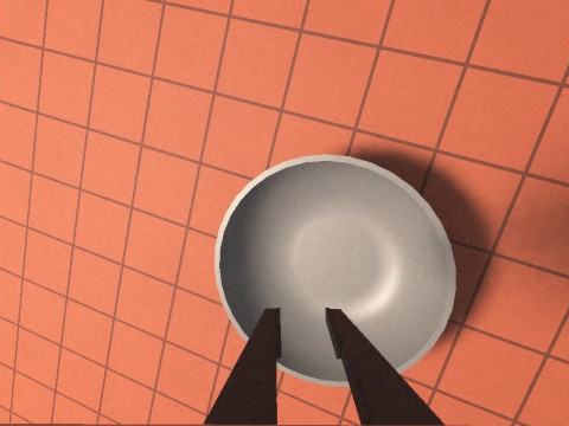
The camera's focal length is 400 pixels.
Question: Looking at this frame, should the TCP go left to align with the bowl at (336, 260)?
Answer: no

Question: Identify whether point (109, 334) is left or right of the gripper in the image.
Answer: left

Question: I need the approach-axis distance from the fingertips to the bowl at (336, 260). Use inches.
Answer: 4 in

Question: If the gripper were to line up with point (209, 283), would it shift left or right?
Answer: left

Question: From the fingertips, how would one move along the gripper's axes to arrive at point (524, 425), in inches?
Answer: right 5 in / down 4 in / forward 3 in

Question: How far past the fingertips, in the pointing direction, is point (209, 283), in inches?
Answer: 5 in

